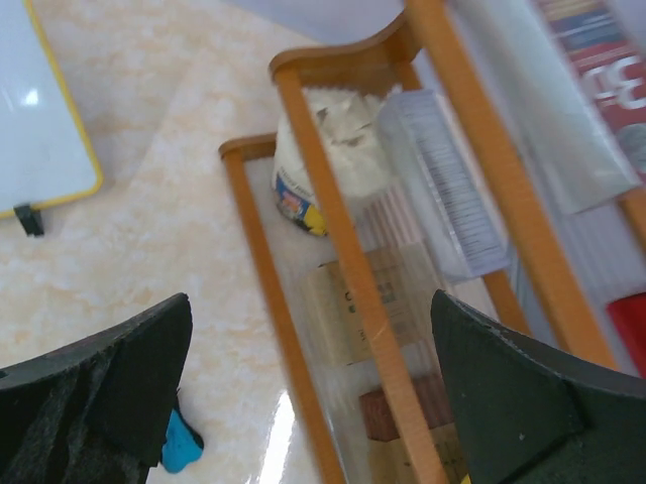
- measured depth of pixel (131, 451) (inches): 4
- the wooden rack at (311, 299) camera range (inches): 16
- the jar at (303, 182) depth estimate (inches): 14
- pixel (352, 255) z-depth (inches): 12
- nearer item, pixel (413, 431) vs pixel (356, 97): pixel (413, 431)
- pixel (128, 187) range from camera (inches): 17
